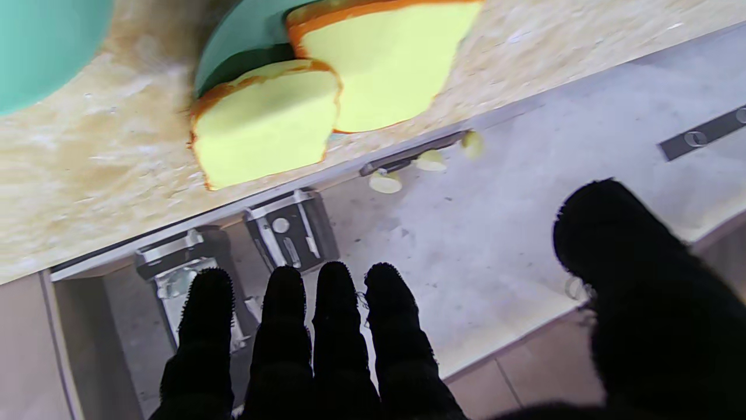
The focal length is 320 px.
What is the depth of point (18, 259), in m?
0.325
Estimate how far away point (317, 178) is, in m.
0.445
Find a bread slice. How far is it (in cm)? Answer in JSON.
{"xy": [265, 114], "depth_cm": 19.9}
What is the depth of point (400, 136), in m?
0.433
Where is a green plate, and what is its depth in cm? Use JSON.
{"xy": [53, 30], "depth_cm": 11.6}
